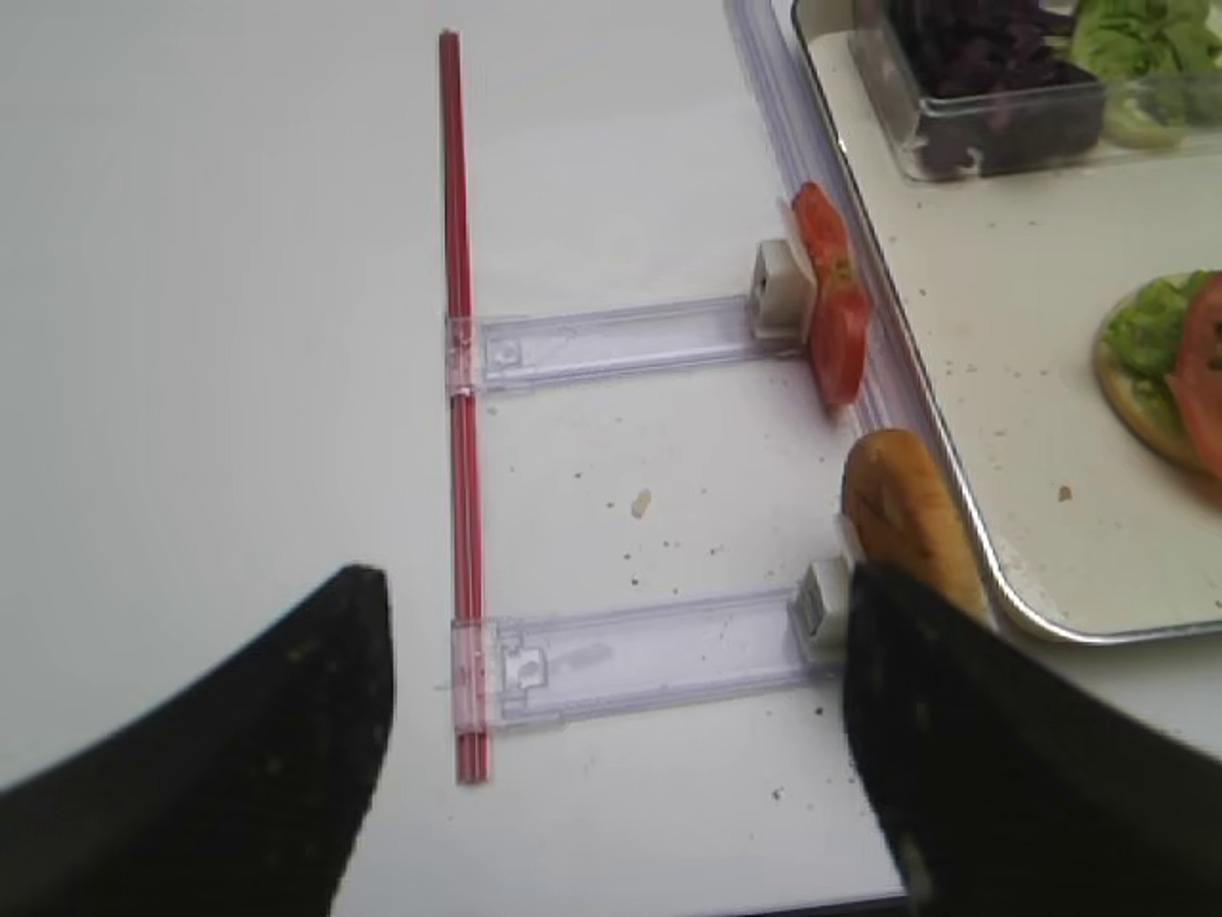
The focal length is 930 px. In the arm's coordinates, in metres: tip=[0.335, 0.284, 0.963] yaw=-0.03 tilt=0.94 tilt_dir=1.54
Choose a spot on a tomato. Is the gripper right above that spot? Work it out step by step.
Tomato: pixel (842, 314)
Where the gripper would land: (611, 858)
Error right in the image ≈ 0.086 m
Error up in the image ≈ 0.176 m
Image right, in the arm's axes = (cos(yaw), sin(yaw)) = (cos(-0.03), sin(-0.03)) = (1.000, -0.030)
Image up, in the arm's axes = (-sin(yaw), cos(yaw)) = (0.030, 1.000)
Move = error right × image right + error up × image up = 0.086 × (1.000, -0.030) + 0.176 × (0.030, 1.000) = (0.091, 0.173) m
New position = tip + move = (0.335, 0.284) + (0.091, 0.173) = (0.426, 0.457) m
Distance to move = √(0.091² + 0.173²) = 0.195 m
Lined up (within 0.02 m)? 0.195 ≥ 0.02, so no
